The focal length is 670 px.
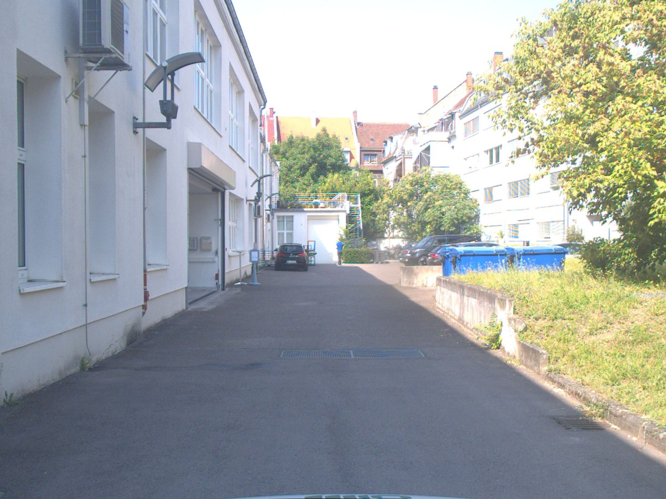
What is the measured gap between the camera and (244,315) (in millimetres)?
14466

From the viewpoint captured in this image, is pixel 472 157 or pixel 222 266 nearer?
pixel 222 266

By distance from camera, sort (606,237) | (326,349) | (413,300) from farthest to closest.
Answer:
(413,300), (606,237), (326,349)

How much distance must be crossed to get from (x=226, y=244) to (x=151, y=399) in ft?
52.9

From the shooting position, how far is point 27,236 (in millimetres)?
7447

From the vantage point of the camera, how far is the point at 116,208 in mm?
9688

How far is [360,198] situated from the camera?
6288 cm

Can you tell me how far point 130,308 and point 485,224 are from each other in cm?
4779

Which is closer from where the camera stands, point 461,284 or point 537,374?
point 537,374

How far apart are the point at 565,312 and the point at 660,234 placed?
4024mm

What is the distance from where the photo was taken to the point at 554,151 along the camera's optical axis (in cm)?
1097

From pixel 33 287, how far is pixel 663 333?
7.17m

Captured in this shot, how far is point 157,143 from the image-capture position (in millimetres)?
12770

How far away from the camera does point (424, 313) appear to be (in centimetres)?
1454

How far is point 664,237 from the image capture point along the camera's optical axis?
12234 mm

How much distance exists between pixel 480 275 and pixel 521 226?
38737 mm

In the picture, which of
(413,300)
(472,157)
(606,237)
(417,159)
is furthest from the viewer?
(417,159)

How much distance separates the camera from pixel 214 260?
21942 mm

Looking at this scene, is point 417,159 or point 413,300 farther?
point 417,159

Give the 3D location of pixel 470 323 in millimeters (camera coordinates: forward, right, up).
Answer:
(12094, 2472, -1259)

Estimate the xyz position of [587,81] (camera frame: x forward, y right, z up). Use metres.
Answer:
(11.27, 4.25, 2.67)

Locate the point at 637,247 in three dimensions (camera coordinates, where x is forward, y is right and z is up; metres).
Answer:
(12.34, 5.55, 0.03)

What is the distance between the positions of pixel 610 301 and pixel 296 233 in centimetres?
4278
